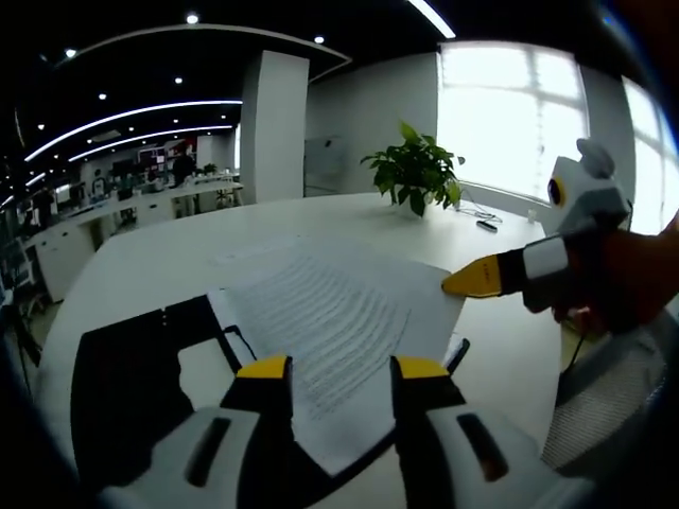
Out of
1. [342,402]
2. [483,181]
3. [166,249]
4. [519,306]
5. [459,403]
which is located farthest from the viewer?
[483,181]

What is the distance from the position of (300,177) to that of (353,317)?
2.99 metres

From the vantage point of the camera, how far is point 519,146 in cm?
150.5

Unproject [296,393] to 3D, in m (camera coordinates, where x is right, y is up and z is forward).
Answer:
(-0.040, -0.123, 0.166)

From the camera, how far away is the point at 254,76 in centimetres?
210.2

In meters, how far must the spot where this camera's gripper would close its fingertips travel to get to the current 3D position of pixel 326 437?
0.09

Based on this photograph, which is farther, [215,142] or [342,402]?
[215,142]

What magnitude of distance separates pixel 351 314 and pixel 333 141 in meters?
3.34

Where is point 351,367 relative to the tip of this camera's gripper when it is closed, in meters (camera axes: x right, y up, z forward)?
(0.006, -0.052, 0.082)

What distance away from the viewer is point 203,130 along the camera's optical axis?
16.605 feet

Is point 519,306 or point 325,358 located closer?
point 325,358

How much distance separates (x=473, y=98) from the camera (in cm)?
165.8

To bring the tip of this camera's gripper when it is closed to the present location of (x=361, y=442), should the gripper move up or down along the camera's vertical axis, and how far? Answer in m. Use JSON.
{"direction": "down", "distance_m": 0.085}

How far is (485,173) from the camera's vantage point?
6.151 ft

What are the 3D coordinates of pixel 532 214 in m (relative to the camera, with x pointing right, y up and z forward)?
(1.345, 0.281, 1.136)

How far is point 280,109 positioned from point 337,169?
124.4 cm

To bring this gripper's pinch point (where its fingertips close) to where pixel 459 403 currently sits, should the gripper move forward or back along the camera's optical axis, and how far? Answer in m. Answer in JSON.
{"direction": "back", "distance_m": 0.055}

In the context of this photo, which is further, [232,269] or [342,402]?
[232,269]

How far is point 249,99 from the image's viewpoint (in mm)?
2266

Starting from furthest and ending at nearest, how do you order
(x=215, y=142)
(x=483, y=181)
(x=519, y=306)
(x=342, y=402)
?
(x=215, y=142) → (x=483, y=181) → (x=519, y=306) → (x=342, y=402)

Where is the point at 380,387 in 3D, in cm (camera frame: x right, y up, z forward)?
(3.5, -12.1, 17.4)

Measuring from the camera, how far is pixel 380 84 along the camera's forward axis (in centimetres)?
242.2

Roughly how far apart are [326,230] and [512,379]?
56.9 centimetres

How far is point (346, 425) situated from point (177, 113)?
683.7 centimetres

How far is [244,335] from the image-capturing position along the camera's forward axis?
0.747 feet

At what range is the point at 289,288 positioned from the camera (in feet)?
1.07

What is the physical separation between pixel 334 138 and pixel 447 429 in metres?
3.52
